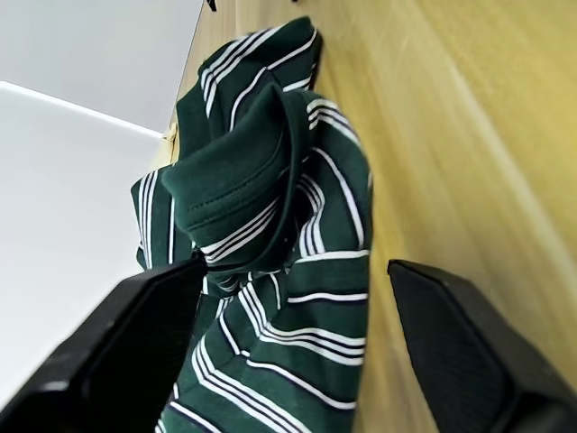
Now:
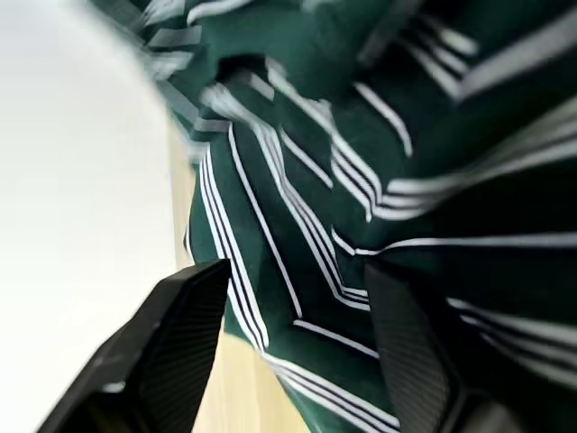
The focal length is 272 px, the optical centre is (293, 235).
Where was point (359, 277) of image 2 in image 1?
on the gripper
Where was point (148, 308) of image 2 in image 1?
on the gripper
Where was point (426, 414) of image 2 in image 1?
on the gripper
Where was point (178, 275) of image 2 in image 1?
on the gripper
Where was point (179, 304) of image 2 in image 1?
on the gripper
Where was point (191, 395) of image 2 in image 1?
on the gripper
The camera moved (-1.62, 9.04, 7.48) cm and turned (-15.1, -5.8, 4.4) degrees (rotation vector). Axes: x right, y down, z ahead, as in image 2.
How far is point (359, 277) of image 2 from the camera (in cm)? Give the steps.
In image 1: it moves with the camera, so can't triangulate
Depth by eye ≈ 10.2 cm
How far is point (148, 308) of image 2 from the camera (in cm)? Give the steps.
In image 1: it moves with the camera, so can't triangulate
Depth by eye ≈ 6.3 cm
